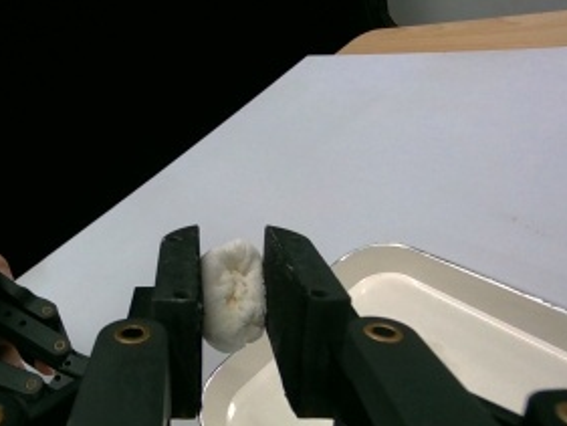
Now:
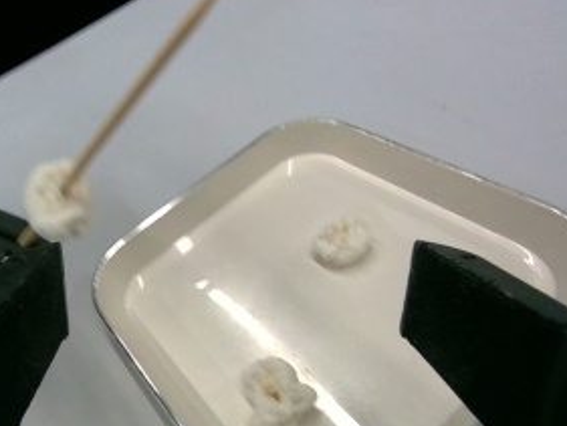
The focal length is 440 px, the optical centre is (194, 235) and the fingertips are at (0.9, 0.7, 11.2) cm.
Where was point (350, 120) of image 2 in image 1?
[417, 243]
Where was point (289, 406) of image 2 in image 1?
out of view
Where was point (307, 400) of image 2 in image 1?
out of view
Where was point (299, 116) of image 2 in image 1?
[371, 239]
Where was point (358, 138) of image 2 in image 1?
[425, 260]
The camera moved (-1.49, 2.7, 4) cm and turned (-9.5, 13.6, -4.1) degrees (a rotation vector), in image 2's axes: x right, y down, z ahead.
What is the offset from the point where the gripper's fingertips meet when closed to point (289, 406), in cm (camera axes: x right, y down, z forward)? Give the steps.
In image 1: out of view, so can't triangulate
Depth by eye ≈ 14.4 cm
Right of the camera = (x - centre x) * depth / focal length = (289 - 194) * 14.4 / 440 = 3.1 cm
Down from the camera = (y - centre y) * depth / focal length = (406 - 235) * 14.4 / 440 = 5.6 cm
Offset = (right, down, depth) - fingertips = (3.1, 5.6, 14.4) - (0.9, 0.7, 11.2) = (2.2, 4.9, 3.2) cm
Between the fingers? no
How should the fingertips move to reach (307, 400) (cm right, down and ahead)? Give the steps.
In image 1: out of view, so can't triangulate
Depth by eye ≈ 14.6 cm
Right of the camera = (x - centre x) * depth / focal length = (307 - 194) * 14.6 / 440 = 3.7 cm
Down from the camera = (y - centre y) * depth / focal length = (400 - 235) * 14.6 / 440 = 5.5 cm
Offset = (right, down, depth) - fingertips = (3.7, 5.5, 14.6) - (0.9, 0.7, 11.2) = (2.8, 4.8, 3.4) cm
Between the fingers? no
